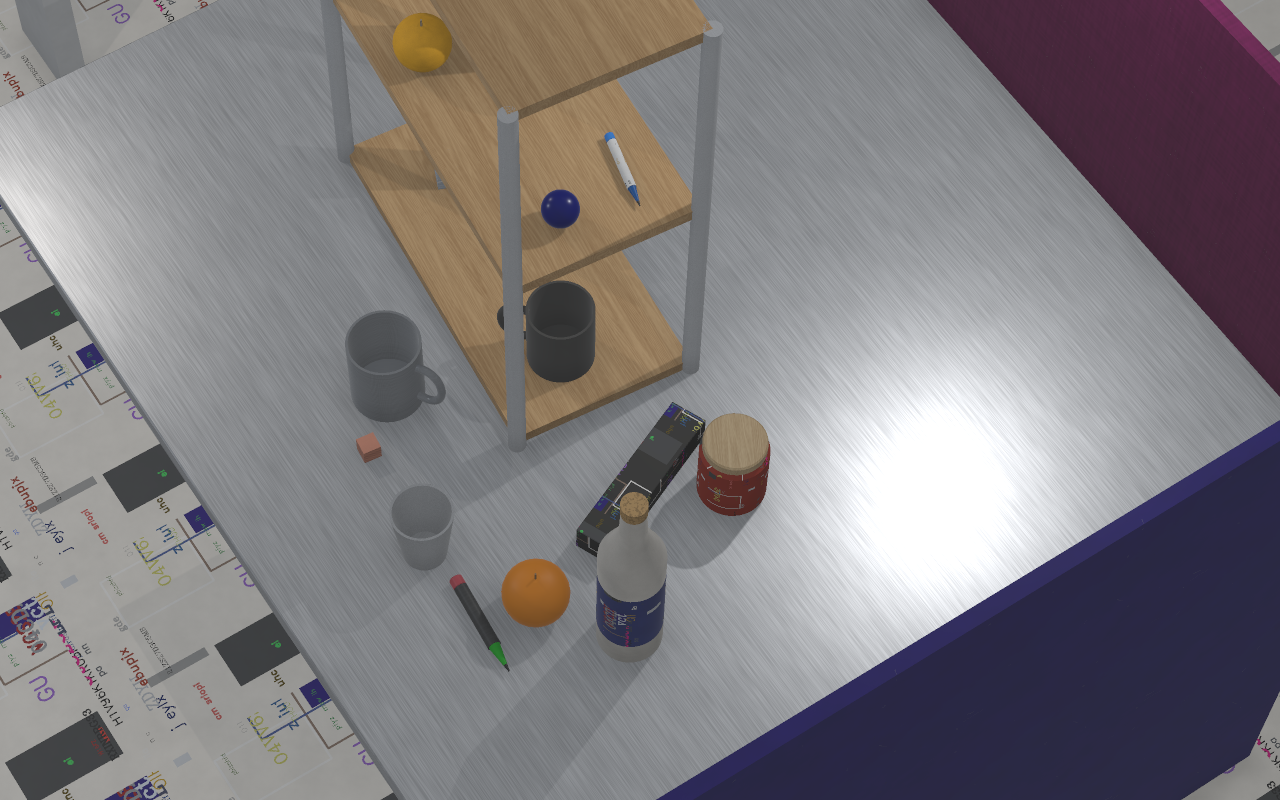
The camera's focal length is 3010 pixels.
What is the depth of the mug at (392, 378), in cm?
355.7
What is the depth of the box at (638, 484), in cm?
365.0
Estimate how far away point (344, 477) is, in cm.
351.4
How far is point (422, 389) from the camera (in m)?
3.550
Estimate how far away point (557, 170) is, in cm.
333.5
